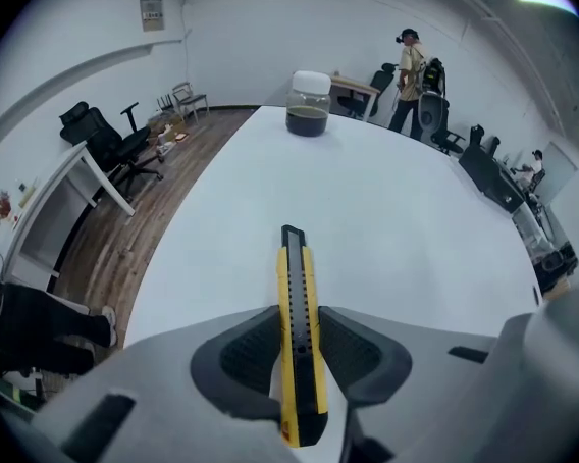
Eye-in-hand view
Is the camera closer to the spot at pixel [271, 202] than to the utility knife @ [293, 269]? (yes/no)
No.
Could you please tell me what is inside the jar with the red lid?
The jar's lid is white rather than red, and it holds something dark.
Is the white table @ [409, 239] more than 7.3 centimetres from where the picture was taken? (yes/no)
Yes.
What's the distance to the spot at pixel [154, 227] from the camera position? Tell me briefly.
The spot at pixel [154, 227] is at a depth of 96.5 centimetres.
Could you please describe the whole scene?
A gripper with dark fingertips is over a white table, with a yellow and black utility knife between its fingers. A clear jar with a white lid and dark contents stands at the far end of the table. Around it is a white-walled room with a wooden-look floor, office chairs, other desks and a few people.
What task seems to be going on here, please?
The gripper seems to be picking up or putting down a utility knife on the table.
